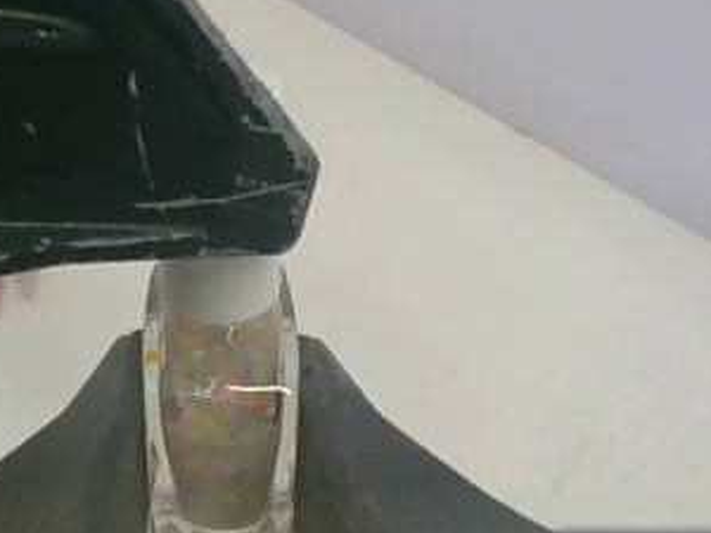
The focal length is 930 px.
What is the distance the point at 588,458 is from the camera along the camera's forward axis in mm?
632

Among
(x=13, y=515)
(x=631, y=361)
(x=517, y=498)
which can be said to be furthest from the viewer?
(x=631, y=361)

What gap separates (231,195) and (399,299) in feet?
1.792

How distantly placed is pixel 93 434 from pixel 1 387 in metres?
0.445

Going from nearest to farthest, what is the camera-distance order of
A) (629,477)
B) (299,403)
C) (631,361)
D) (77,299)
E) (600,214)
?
(299,403) → (77,299) → (629,477) → (631,361) → (600,214)

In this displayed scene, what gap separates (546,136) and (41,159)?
723 millimetres

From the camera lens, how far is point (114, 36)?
8.7 cm

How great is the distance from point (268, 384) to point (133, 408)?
1.8cm

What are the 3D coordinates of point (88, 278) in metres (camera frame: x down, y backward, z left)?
(0.008, -0.566, 0.168)

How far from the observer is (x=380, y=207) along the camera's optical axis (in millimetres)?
686

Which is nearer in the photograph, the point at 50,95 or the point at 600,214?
the point at 50,95

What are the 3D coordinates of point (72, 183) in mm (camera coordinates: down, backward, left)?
(-8, -91, 29)

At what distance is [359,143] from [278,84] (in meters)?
0.078

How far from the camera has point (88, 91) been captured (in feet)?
0.288

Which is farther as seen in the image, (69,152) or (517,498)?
(517,498)

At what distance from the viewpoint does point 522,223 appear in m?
0.729

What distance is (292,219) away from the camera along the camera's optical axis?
109mm

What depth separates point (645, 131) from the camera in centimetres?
74.7

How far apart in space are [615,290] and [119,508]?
66.7 cm

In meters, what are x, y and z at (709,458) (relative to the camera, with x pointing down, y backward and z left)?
(0.131, -0.669, -0.239)

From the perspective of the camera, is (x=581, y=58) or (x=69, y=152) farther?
(x=581, y=58)

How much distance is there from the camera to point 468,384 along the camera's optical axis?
62.8 cm

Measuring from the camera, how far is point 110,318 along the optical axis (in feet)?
1.824
